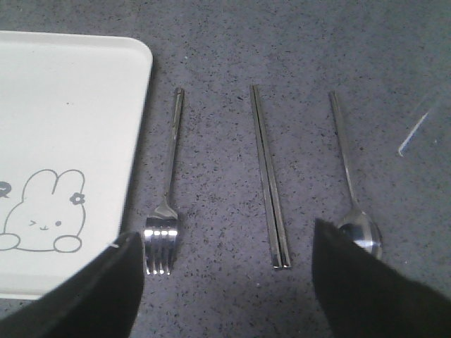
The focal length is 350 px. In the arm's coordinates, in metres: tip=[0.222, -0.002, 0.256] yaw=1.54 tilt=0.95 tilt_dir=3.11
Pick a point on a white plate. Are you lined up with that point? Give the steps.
White plate: at (74, 89)
Going straight down, the gripper lands at: (233, 327)
Error right in the picture ~ -0.153 m
Error up in the picture ~ 0.215 m
Picture right, in the arm's axes = (cos(yaw), sin(yaw)) = (cos(1.54), sin(1.54)) = (0.031, 1.000)
Picture up, in the arm's axes = (-sin(yaw), cos(yaw)) = (-1.000, 0.031)
Move = error right * picture right + error up * picture up = -0.153 * (0.031, 1.000) + 0.215 * (-1.000, 0.031) = (-0.220, -0.146) m
Goal = tip + move = (0.222, -0.002) + (-0.220, -0.146) = (0.002, -0.148) m
Length of the move = sqrt((-0.220)**2 + (-0.146)**2) = 0.264 m
Lined up (within 0.02 m)? 0.264 >= 0.02, so no
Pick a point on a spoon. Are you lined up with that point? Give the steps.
Spoon: at (356, 224)
Going straight down, the gripper lands at: (233, 327)
Error right in the picture ~ 0.102 m
Error up in the picture ~ 0.075 m
Picture right, in the arm's axes = (cos(yaw), sin(yaw)) = (cos(1.54), sin(1.54)) = (0.031, 1.000)
Picture up, in the arm's axes = (-sin(yaw), cos(yaw)) = (-1.000, 0.031)
Move = error right * picture right + error up * picture up = 0.102 * (0.031, 1.000) + 0.075 * (-1.000, 0.031) = (-0.072, 0.104) m
Goal = tip + move = (0.222, -0.002) + (-0.072, 0.104) = (0.150, 0.102) m
Length of the move = sqrt((-0.072)**2 + 0.104**2) = 0.126 m
Lined up (within 0.02 m)? 0.126 >= 0.02, so no
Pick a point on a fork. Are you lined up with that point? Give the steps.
Fork: at (163, 222)
Going straight down, the gripper lands at: (233, 327)
Error right in the picture ~ -0.053 m
Error up in the picture ~ 0.075 m
Picture right, in the arm's axes = (cos(yaw), sin(yaw)) = (cos(1.54), sin(1.54)) = (0.031, 1.000)
Picture up, in the arm's axes = (-sin(yaw), cos(yaw)) = (-1.000, 0.031)
Move = error right * picture right + error up * picture up = -0.053 * (0.031, 1.000) + 0.075 * (-1.000, 0.031) = (-0.077, -0.051) m
Goal = tip + move = (0.222, -0.002) + (-0.077, -0.051) = (0.145, -0.053) m
Length of the move = sqrt((-0.077)**2 + (-0.051)**2) = 0.092 m
Lined up (within 0.02 m)? 0.092 >= 0.02, so no
